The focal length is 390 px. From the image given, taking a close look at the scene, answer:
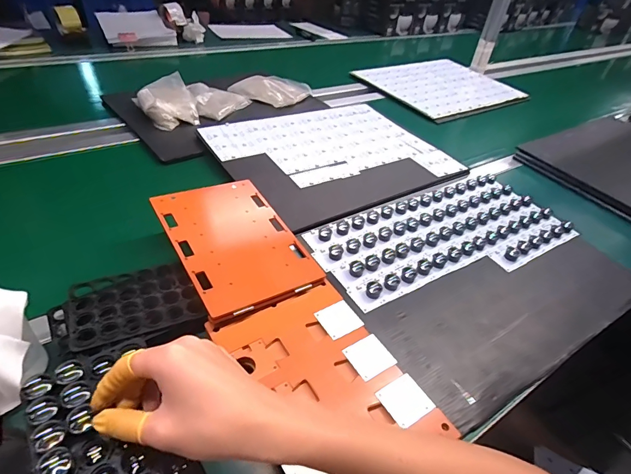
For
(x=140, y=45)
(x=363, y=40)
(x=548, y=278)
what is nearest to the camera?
(x=548, y=278)

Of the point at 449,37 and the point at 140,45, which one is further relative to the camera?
the point at 449,37

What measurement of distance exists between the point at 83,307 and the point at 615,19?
2764 mm

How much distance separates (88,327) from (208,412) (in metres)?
0.25

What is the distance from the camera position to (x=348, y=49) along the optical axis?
1680mm

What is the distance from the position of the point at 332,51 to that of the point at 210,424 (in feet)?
5.49

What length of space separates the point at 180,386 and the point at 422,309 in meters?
0.36

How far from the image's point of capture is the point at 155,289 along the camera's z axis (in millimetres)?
489

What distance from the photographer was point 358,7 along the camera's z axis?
160.7 cm

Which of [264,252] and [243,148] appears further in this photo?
[243,148]

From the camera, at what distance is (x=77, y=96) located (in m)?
1.37

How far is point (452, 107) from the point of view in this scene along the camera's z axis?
3.653 ft

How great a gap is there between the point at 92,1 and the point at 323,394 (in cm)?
243.8

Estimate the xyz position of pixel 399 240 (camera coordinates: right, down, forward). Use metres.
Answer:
(0.141, 0.006, 0.650)

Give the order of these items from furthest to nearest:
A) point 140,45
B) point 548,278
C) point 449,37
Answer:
point 449,37 > point 140,45 > point 548,278

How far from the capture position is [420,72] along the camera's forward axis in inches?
52.28

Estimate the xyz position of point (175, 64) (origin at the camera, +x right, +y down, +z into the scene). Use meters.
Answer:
(-0.475, -0.585, 1.324)

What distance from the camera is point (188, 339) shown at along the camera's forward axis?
298 millimetres

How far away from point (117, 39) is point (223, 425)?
1.29 m

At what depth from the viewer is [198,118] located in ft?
2.87

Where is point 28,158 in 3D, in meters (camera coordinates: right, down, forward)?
(-0.562, -0.154, 0.762)

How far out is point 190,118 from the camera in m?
0.86

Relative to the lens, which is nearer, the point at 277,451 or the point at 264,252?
the point at 277,451
